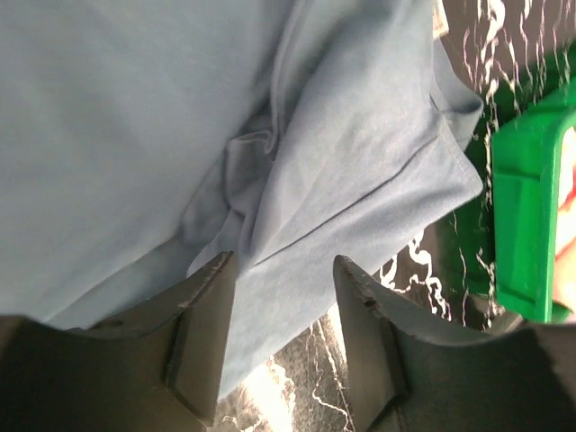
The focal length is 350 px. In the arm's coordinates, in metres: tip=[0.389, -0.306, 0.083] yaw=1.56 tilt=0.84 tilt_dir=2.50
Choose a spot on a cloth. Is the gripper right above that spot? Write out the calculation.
Cloth: pixel (147, 166)
Going straight down, the gripper lands at: (231, 236)
Offset right in the image ≈ -0.040 m
Offset up in the image ≈ 0.039 m
Image right, in the arm's axes = (cos(yaw), sin(yaw)) = (cos(1.56), sin(1.56)) = (0.011, 1.000)
Image up, in the arm's axes = (-sin(yaw), cos(yaw)) = (-1.000, 0.011)
Move = offset right × image right + offset up × image up = -0.040 × (0.011, 1.000) + 0.039 × (-1.000, 0.011) = (-0.039, -0.040) m
Goal = tip + move = (0.389, -0.306) + (-0.039, -0.040) = (0.350, -0.346) m
Length of the move = √((-0.039)² + (-0.040)²) = 0.056 m
Lined up (within 0.02 m)? 0.056 ≥ 0.02, so no
